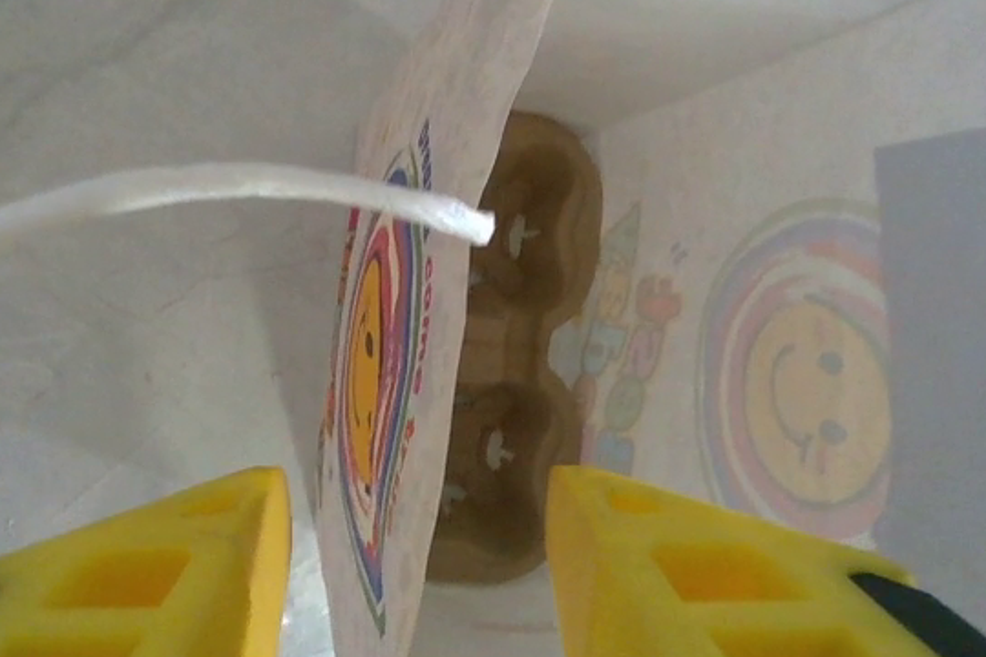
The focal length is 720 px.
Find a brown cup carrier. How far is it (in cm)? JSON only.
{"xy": [517, 422], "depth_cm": 35.3}
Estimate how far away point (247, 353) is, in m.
0.36
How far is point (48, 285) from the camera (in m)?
0.34
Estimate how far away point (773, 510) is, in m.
0.22
